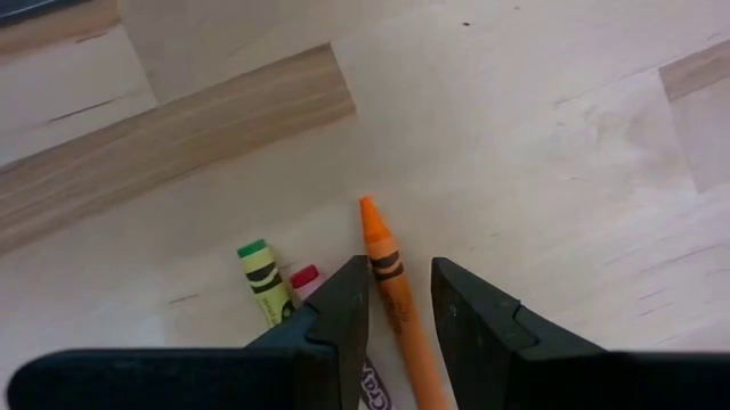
Query: Is the yellow-green crayon near (262, 279) further away from the camera than the surface at (491, 302)? (Y/N)
Result: Y
Query: Compute the norm of the vector from the surface at (333, 181) to the orange crayon near (388, 273). Give it in mm.
Result: Roughly 32 mm.
Query: Range to the orange crayon near (388, 273) (mm)?
Result: Its depth is about 108 mm.
Query: Need the closer of the surface at (503, 316) and the surface at (449, 72) to the camera.
Result: Should be the surface at (503, 316).
Query: Camera distance of the surface at (333, 181) (mm)?
Result: Around 111 mm.
Query: Distance from the yellow-green crayon near (262, 279) to the surface at (201, 317) (mm)?
Result: Roughly 23 mm in a straight line.
Query: Distance of the surface at (53, 276) from the lens (mm)?
Result: Depth: 106 mm.
Query: Report the depth value at the surface at (201, 317). Give it in mm.
Result: 110 mm or so.
